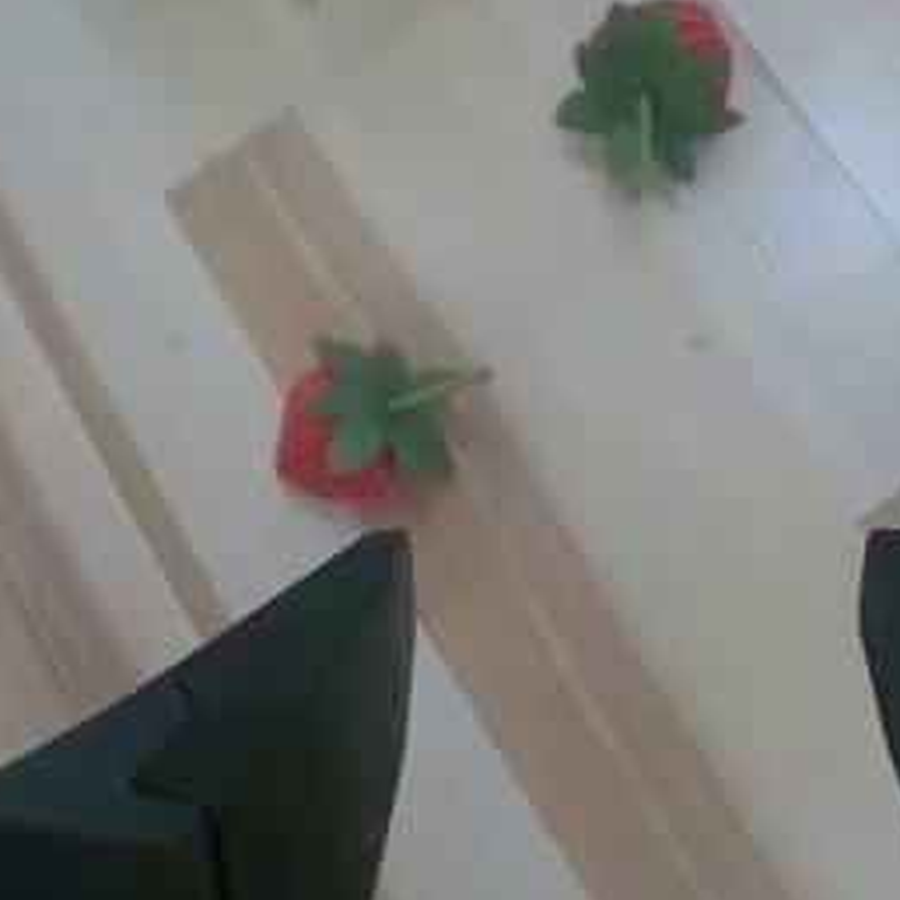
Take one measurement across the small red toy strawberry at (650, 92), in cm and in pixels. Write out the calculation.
Actual size ≈ 3.3 cm
Edge pixels: (604, 139), (718, 25)
Apparent size = sqrt((718 - 604)^2 + (139 - 25)^2) = 161 px
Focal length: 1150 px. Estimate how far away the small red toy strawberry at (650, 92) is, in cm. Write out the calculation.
Depth = focal length * actual size / apparent size = 1150 * 3.3 / 161 = 23.6 cm
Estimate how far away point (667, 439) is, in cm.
25.1
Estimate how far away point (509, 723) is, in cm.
24.5
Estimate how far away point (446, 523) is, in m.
0.253
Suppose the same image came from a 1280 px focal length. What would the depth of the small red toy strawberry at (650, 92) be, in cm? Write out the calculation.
Depth = focal length * actual size / apparent size = 1280 * 3.3 / 161 = 26.2 cm
